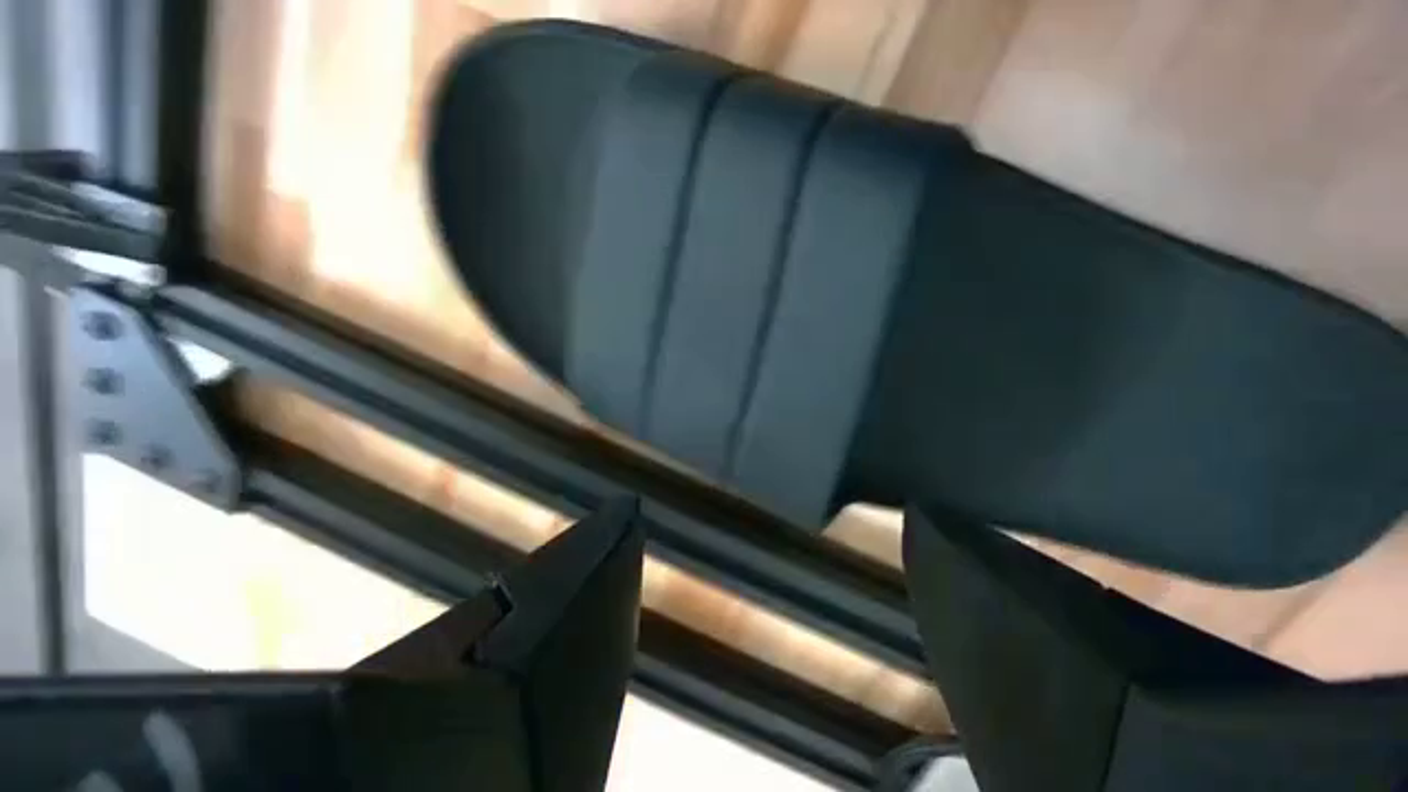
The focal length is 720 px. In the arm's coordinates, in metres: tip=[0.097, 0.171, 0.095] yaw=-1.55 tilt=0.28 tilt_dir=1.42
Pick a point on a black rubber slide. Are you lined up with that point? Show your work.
Black rubber slide: pixel (828, 304)
Going straight down, the gripper lands at: (824, 415)
Offset right in the image: about 0.000 m
Offset up in the image: about 0.025 m
Image right, in the arm's axes = (cos(yaw), sin(yaw)) = (cos(-1.55), sin(-1.55)) = (0.021, -1.000)
Image up, in the arm's axes = (-sin(yaw), cos(yaw)) = (1.000, 0.021)
Move = offset right * image right + offset up * image up = 0.000 * (0.021, -1.000) + 0.025 * (1.000, 0.021) = (0.025, 0.001) m
Goal = tip + move = (0.097, 0.171) + (0.025, 0.001) = (0.122, 0.172) m
Distance to move = sqrt(0.025^2 + 0.001^2) = 0.025 m
Lined up (within 0.02 m)? 0.025 >= 0.02, so no
